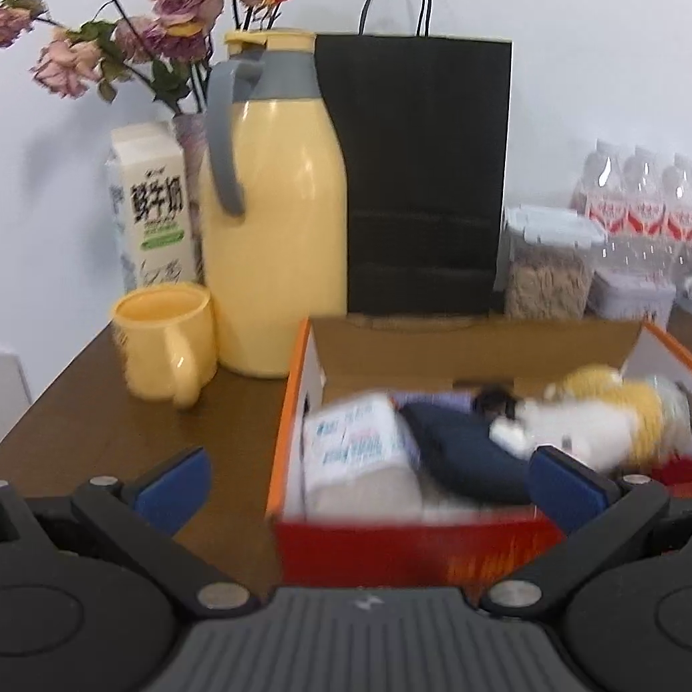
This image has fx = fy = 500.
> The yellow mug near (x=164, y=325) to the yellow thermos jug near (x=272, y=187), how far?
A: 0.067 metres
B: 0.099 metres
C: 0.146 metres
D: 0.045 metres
C: 0.146 metres
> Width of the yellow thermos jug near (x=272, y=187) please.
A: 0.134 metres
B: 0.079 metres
A: 0.134 metres
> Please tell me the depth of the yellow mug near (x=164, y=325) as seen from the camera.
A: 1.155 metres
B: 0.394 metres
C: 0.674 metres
B: 0.394 metres
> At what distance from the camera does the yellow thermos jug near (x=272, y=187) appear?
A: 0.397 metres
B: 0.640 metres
A: 0.397 metres
